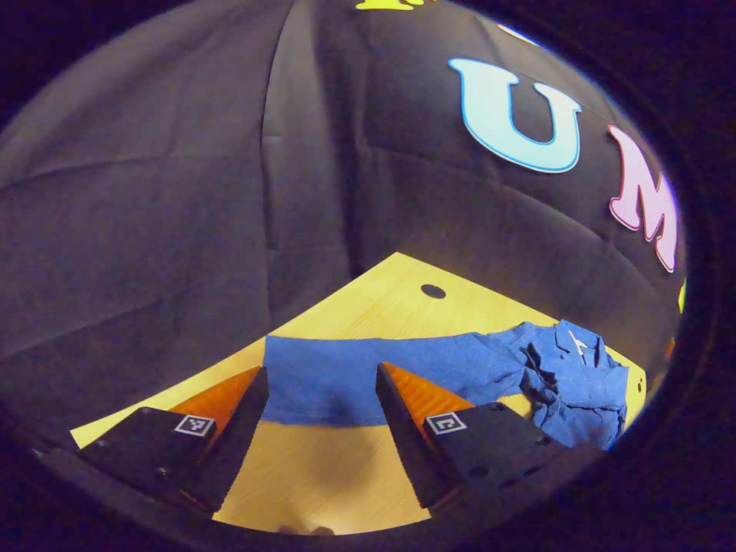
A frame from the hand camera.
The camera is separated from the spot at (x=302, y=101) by 46.1 centimeters.
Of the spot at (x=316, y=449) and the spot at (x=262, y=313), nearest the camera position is the spot at (x=316, y=449).
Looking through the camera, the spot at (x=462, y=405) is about 9.6 centimeters away.
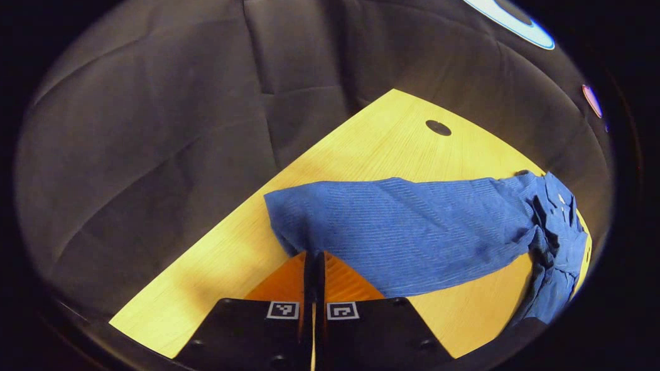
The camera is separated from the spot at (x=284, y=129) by 60.4 centimeters.
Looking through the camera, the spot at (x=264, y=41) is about 35.8 centimeters away.
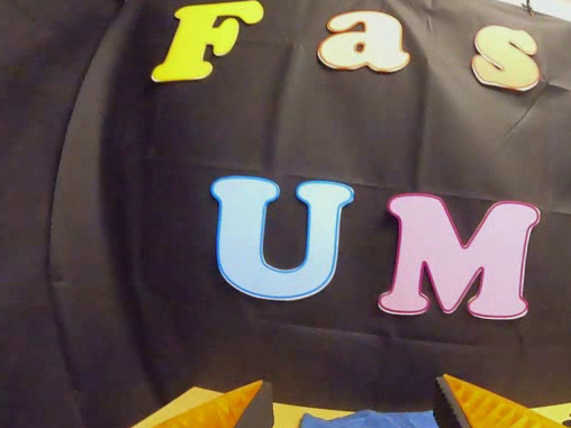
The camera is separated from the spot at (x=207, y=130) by 89.3 centimeters.
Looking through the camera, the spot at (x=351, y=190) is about 80.5 centimeters away.
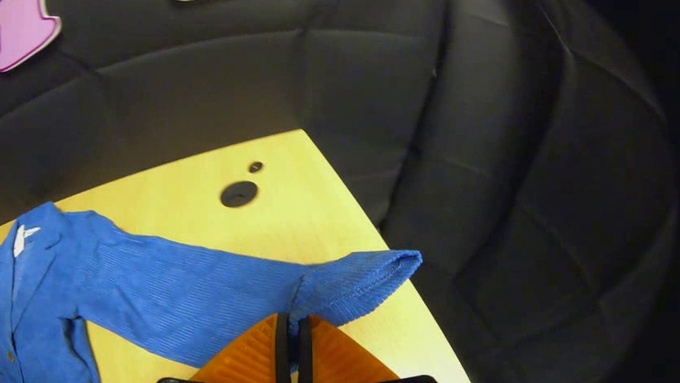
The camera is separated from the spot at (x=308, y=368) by 7.9 centimeters.
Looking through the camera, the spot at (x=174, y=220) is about 28.0 centimeters away.
